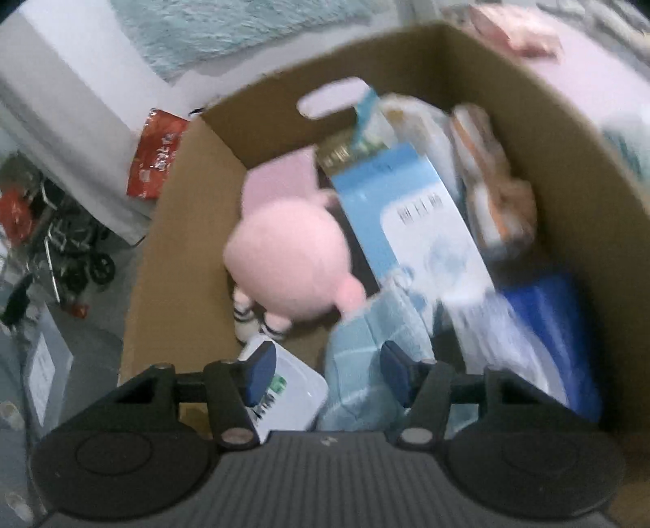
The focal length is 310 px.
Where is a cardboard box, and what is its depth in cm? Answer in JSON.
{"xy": [179, 281], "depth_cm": 20.3}
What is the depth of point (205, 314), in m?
0.22
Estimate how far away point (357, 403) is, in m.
0.14
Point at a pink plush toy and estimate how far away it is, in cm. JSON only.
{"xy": [287, 254], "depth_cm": 19.8}
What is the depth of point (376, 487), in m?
0.04
